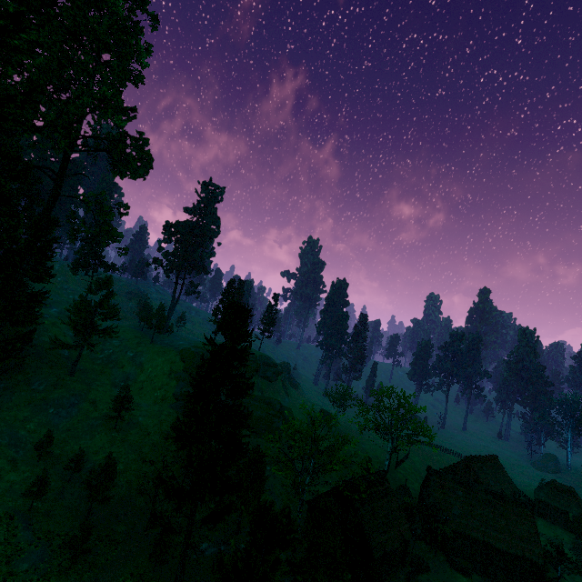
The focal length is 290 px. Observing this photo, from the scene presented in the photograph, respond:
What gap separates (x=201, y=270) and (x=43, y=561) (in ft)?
205

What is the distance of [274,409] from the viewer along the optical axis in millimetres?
60500

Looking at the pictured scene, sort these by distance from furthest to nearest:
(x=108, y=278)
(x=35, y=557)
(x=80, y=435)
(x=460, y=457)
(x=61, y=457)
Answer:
(x=460, y=457), (x=108, y=278), (x=80, y=435), (x=61, y=457), (x=35, y=557)

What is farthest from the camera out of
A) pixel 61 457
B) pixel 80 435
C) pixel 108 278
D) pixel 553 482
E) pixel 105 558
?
pixel 553 482

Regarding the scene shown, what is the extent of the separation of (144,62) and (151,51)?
996 cm

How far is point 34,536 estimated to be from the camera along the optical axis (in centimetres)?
2484

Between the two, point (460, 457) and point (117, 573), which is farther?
point (460, 457)

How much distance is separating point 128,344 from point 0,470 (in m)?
32.2

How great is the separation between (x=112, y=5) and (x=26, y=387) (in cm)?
5408

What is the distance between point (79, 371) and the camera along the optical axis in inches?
1902

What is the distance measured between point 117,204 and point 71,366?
91.9ft

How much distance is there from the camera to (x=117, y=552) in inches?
1042

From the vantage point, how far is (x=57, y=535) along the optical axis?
2600cm

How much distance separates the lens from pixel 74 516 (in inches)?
1112

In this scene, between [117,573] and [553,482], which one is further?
[553,482]

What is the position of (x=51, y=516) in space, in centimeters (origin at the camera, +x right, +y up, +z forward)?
(-2243, -2115, 2723)

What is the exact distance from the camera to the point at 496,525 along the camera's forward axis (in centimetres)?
3631

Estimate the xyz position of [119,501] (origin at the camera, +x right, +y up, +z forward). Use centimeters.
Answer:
(-1879, -2307, 3189)

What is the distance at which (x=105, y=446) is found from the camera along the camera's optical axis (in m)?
37.5

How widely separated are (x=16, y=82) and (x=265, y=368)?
6412cm

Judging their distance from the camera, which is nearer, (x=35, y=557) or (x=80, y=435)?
(x=35, y=557)

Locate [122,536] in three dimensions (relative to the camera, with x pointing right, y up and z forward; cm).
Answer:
(-1630, -2369, 2812)

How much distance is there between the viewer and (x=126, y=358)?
184 ft
